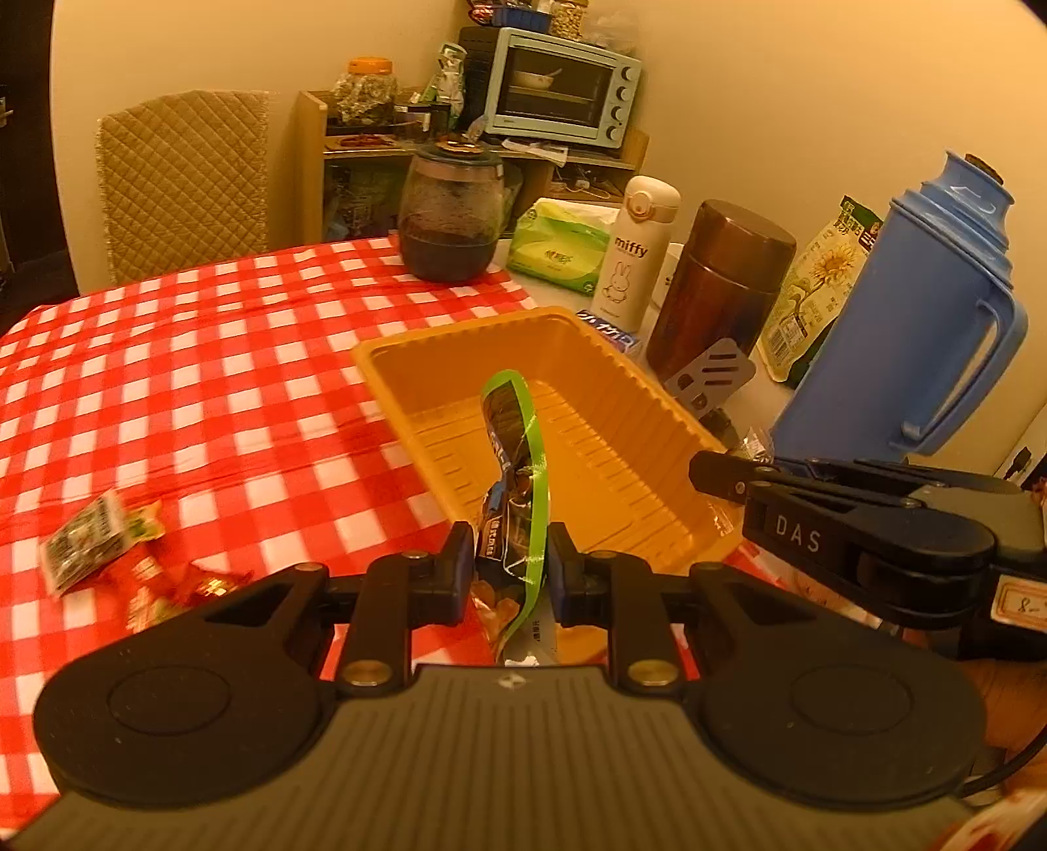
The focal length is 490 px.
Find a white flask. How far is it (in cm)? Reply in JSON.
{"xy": [641, 228], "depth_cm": 49.1}
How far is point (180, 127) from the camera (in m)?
0.767
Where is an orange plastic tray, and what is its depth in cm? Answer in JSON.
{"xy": [620, 438], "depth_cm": 41.2}
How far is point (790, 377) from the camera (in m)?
0.559
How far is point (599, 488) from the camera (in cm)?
38.5
